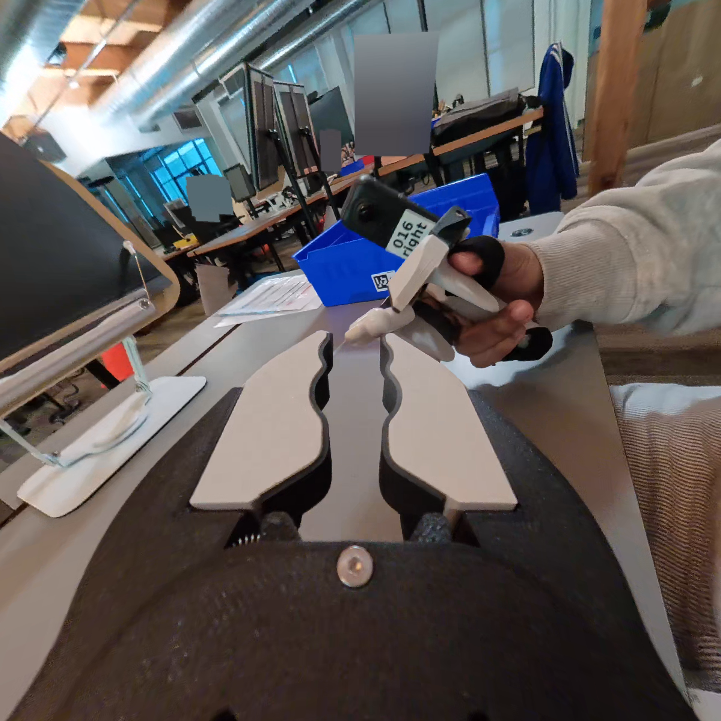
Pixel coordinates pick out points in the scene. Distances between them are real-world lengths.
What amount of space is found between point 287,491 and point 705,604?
264 millimetres

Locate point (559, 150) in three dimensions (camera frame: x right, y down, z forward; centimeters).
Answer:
(101.7, -107.2, 154.4)

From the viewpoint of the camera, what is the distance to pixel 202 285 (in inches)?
100.26

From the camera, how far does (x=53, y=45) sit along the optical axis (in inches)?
108.56

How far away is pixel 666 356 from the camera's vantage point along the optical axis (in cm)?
105.8

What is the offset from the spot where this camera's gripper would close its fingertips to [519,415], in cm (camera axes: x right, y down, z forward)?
(12.5, 5.2, 9.0)

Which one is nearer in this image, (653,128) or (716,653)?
(716,653)

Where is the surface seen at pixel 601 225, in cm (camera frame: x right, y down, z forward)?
(19.0, -10.7, 24.0)

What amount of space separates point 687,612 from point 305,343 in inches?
10.82

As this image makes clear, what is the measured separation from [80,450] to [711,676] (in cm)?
62.7

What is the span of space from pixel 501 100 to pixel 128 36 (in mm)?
6053

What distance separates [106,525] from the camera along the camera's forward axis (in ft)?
0.963

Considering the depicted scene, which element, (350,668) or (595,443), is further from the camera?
(595,443)

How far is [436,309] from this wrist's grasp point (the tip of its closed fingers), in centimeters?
10.4

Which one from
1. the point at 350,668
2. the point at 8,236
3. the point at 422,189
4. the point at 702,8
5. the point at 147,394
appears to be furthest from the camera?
the point at 422,189

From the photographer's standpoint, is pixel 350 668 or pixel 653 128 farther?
pixel 653 128

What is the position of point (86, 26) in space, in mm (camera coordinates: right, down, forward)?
(-3328, -4058, 3675)

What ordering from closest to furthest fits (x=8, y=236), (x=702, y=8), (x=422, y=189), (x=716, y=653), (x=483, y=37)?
(x=716, y=653)
(x=8, y=236)
(x=702, y=8)
(x=422, y=189)
(x=483, y=37)

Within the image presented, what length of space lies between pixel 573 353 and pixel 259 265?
5087 millimetres

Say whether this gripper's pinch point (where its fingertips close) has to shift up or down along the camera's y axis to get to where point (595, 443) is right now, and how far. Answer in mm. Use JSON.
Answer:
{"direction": "down", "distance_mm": 64}

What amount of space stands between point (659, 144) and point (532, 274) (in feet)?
14.089

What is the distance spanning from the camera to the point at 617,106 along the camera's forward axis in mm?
1903

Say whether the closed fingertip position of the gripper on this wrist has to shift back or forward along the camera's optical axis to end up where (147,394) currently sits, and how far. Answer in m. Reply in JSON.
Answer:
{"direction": "forward", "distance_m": 0.336}

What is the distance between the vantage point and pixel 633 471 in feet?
0.827

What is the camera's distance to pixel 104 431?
42.5 cm

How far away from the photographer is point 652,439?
25.7 cm

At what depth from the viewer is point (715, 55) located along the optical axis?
8.393 feet
